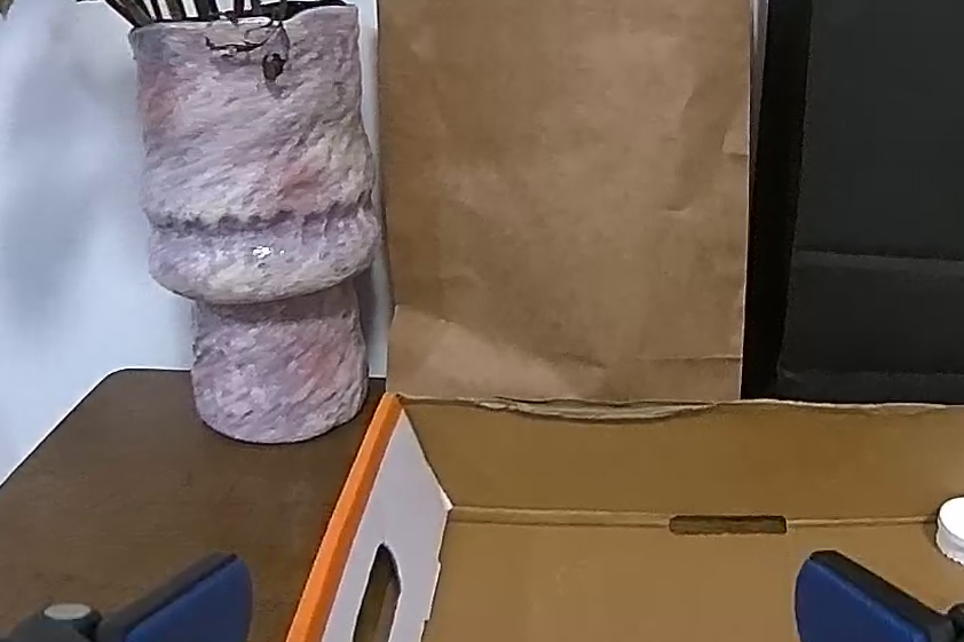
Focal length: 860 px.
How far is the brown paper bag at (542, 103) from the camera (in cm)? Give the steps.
True size ≈ 20.7 cm
Endpoints: (378, 101), (748, 107)
Apparent size = √((748 − 378)² + (107 − 101)²) = 370 px
Distance from the camera = focal length × true size ÷ apparent size = 860 × 20.7 ÷ 370 = 48.1 cm
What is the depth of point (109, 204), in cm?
55.0
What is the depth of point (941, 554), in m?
0.38
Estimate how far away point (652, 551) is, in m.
0.40
